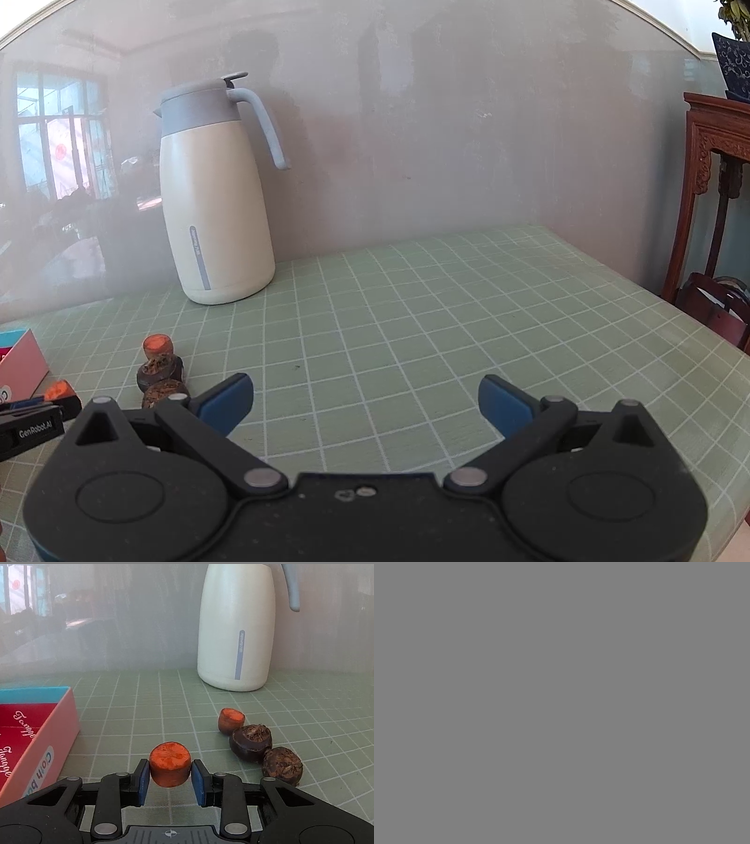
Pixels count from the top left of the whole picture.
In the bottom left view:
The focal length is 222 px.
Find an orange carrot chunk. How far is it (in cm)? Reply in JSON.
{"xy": [170, 768], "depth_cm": 13.1}
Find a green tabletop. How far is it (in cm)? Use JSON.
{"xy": [320, 720], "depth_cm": 26.9}
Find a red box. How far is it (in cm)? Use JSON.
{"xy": [64, 732], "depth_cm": 20.6}
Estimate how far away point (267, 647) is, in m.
0.318
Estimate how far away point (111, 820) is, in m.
0.065
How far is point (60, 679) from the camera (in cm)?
38.8
